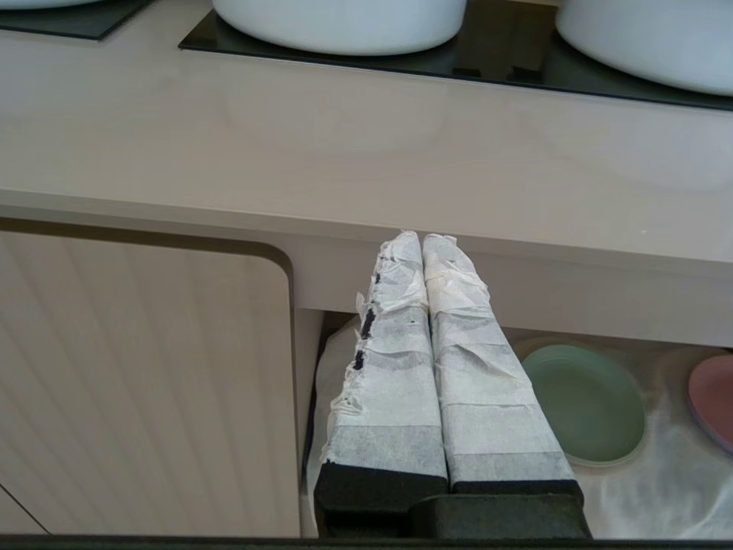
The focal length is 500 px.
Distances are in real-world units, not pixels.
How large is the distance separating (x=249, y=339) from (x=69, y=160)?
0.195 m

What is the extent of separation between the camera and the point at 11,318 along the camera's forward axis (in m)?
0.442

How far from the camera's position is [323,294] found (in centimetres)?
41.6

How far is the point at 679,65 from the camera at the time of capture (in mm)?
562

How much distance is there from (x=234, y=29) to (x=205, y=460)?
517 millimetres

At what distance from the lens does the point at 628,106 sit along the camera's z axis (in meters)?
0.549

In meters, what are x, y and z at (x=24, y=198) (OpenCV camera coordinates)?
(-0.239, -0.053, 0.354)

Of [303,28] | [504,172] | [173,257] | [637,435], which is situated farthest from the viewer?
[637,435]

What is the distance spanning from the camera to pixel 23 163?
1.227 feet

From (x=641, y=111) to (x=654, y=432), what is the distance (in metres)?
0.478

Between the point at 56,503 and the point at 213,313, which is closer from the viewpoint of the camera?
the point at 213,313

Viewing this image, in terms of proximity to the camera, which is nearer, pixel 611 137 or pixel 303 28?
pixel 611 137

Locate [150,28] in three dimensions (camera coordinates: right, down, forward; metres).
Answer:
(-0.250, -0.287, 0.589)

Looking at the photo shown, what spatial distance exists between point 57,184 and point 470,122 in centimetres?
35.6

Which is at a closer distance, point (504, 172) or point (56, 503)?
point (504, 172)

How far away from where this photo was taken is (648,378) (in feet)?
2.635

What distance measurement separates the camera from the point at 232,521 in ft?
2.384

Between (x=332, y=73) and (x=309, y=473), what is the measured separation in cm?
50.4

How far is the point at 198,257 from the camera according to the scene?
1.232 feet

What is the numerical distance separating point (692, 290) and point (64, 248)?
1.585 feet

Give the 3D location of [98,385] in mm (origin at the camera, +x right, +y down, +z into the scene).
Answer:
(-267, 110, 503)

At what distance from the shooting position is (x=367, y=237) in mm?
356

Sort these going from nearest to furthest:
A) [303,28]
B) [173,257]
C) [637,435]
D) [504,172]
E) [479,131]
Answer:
[173,257], [504,172], [479,131], [303,28], [637,435]
